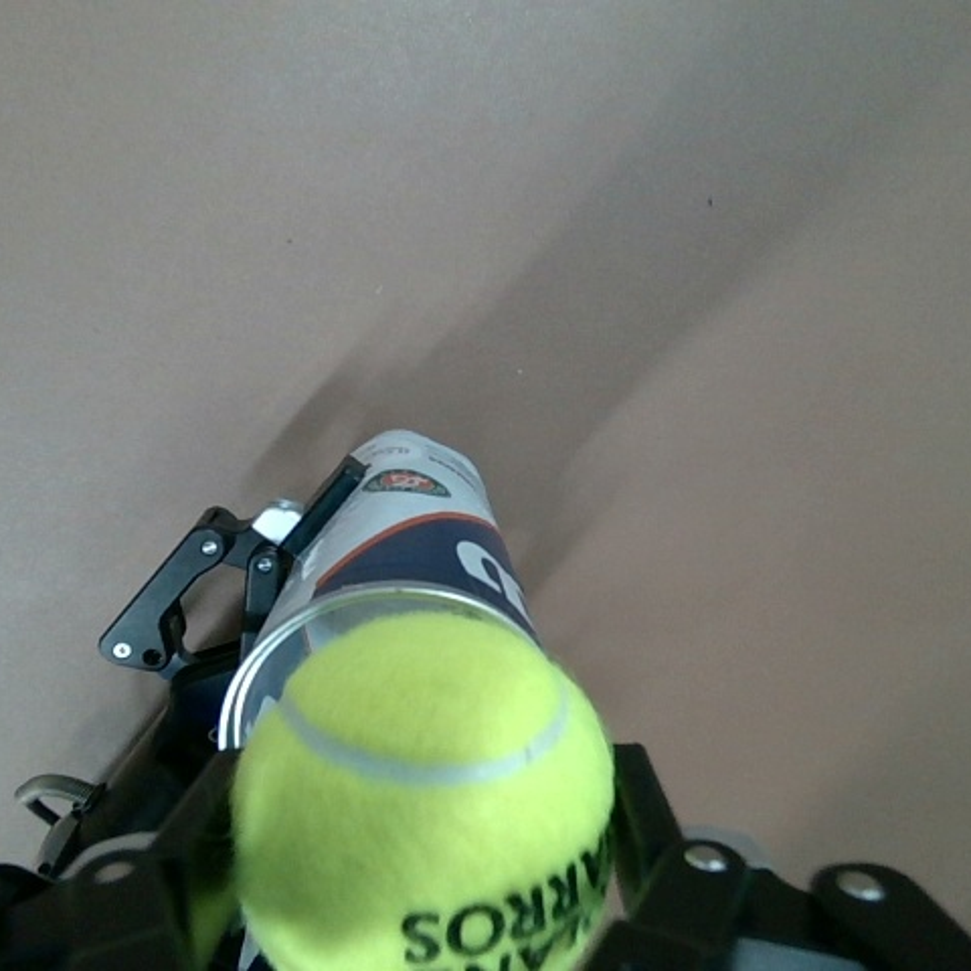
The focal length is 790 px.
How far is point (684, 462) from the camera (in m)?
0.388
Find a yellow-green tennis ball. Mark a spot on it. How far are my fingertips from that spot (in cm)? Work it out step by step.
Where the fingertips would meet: pixel (432, 773), depth ≈ 16.4 cm
Yellow-green tennis ball: pixel (423, 793), depth ≈ 11.5 cm
Forward = object depth - fingertip depth = 11.5 - 16.4 = -4.9 cm
Right of the fingertips ≈ 0.2 cm
Down from the fingertips ≈ -1.5 cm
Straight-line distance = √(forward² + right² + down²) = √((-4.9)² + 0.2² + (-1.5)²) = 5.1 cm
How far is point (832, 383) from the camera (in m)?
0.386
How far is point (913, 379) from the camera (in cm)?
39.3
